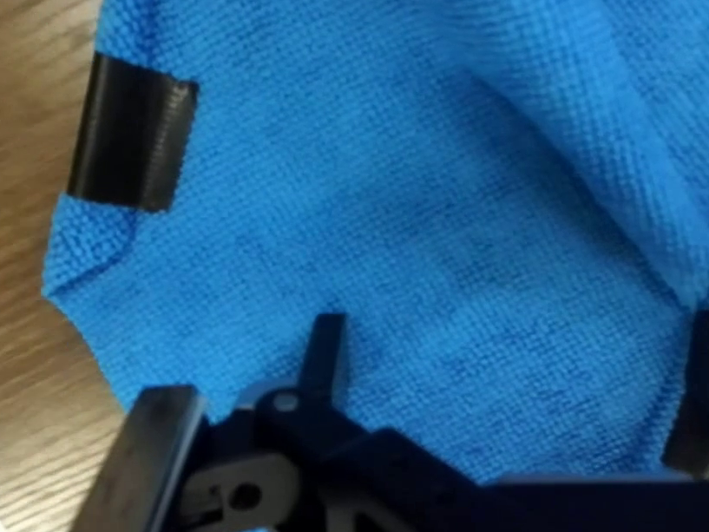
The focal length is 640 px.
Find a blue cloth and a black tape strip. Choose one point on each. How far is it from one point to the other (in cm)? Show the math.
Blue cloth: pixel (533, 147), depth ≈ 14.9 cm
Black tape strip: pixel (140, 103), depth ≈ 14.1 cm
Difference in the image plane ≈ 8.9 cm
Depth difference = 14.9 - 14.1 = 0.8 cm
Distance = sqrt(difference in the image plane^2 + depth difference^2) = sqrt(8.9^2 + 0.8^2) = 8.9 cm
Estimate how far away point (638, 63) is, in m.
0.14
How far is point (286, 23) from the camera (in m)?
0.14
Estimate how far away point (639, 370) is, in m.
0.16
